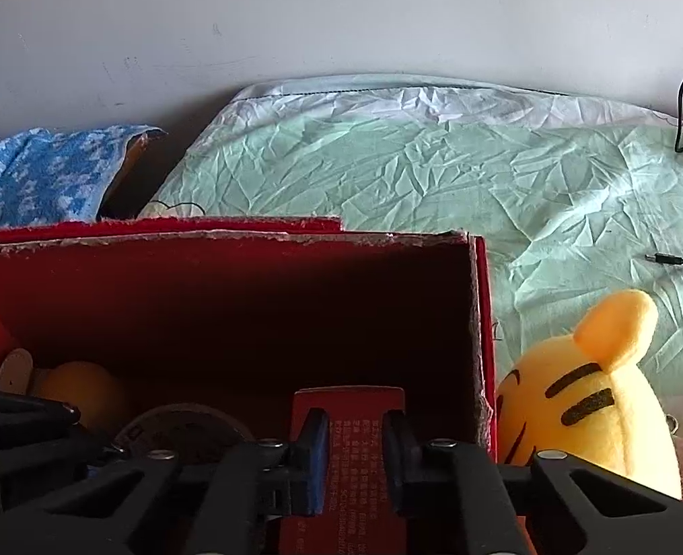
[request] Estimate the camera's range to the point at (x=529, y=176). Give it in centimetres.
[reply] 40.3
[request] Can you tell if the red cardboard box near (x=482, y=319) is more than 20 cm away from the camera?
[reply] nope
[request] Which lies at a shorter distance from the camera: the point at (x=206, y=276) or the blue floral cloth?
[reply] point at (x=206, y=276)
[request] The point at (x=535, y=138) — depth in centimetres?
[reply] 43.7
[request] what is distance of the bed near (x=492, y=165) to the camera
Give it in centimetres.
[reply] 41.9
